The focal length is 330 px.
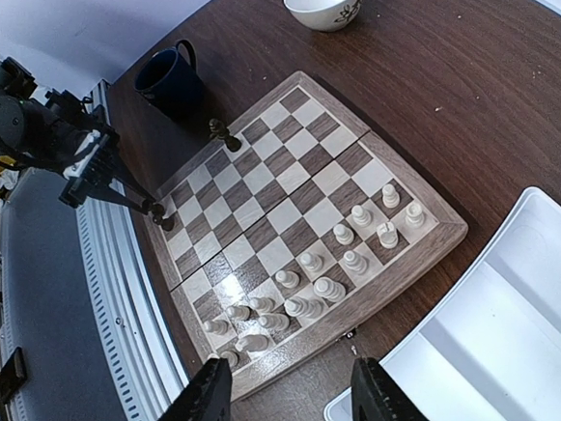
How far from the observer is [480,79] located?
0.319 metres

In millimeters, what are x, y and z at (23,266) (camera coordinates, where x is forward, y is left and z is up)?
(576, 580, -132)

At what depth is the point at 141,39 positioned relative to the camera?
67.2 cm

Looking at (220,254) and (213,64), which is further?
(213,64)

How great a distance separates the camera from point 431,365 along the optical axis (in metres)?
0.246

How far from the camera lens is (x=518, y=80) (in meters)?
0.298

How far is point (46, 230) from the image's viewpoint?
571 millimetres

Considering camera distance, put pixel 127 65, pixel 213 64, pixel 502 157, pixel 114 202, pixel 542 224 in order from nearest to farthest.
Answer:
pixel 542 224 → pixel 502 157 → pixel 114 202 → pixel 213 64 → pixel 127 65

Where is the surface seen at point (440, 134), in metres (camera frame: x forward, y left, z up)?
(0.320, -0.174, 0.081)

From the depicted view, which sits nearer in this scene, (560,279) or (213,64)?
(560,279)

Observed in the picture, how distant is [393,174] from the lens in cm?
30.2

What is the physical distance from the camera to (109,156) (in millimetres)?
259

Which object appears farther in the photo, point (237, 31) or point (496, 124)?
point (237, 31)

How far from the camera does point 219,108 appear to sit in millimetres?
472

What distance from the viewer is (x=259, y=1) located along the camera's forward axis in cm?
55.6

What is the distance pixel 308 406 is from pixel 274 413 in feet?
0.121

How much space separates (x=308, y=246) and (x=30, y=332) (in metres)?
0.595

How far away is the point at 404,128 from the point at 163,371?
403 mm

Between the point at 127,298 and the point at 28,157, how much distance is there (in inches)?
9.16

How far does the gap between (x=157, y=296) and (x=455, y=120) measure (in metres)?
0.417

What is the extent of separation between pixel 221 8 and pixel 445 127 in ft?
1.782

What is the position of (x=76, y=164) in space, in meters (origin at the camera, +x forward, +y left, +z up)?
(0.308, 0.223, 0.048)

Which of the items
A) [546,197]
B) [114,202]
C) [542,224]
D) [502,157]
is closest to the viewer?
[546,197]
